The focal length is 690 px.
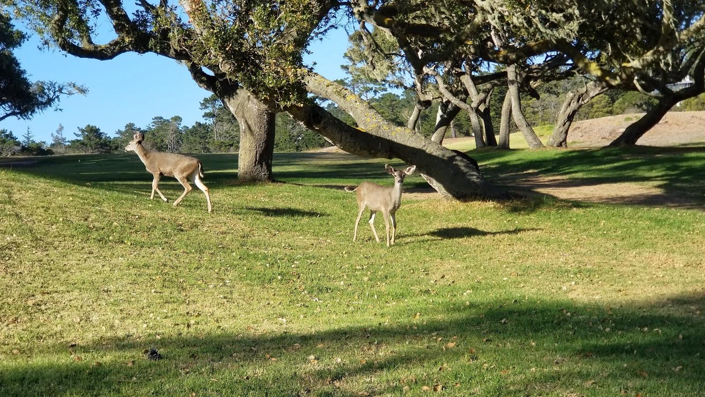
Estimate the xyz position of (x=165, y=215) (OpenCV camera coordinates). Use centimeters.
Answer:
(-443, 40, 1636)

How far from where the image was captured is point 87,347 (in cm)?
824

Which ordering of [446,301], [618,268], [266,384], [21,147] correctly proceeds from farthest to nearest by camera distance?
1. [21,147]
2. [618,268]
3. [446,301]
4. [266,384]

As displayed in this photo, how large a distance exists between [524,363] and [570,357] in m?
0.63

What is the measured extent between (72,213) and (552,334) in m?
10.5

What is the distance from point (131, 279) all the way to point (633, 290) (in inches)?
333

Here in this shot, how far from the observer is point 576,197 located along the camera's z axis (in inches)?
961

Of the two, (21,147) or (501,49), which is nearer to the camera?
(501,49)

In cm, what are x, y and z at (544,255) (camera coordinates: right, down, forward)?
(422, 125, 1519)

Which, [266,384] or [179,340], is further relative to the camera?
[179,340]

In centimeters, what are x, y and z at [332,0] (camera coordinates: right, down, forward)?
(-67, -646, 2248)

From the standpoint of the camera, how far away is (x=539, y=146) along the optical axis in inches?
1612

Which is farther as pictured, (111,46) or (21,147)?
(21,147)

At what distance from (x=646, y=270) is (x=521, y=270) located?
7.88 ft

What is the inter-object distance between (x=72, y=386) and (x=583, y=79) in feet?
79.8

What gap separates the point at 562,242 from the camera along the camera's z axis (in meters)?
16.5

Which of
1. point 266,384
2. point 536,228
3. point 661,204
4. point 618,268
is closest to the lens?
point 266,384

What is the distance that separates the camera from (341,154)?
61.9m

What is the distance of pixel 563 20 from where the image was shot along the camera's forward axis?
18703mm

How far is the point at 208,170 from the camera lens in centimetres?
3834

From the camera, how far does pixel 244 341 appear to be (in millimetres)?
8711

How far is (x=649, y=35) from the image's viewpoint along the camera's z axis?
21.8m

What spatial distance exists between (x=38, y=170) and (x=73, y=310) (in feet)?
109
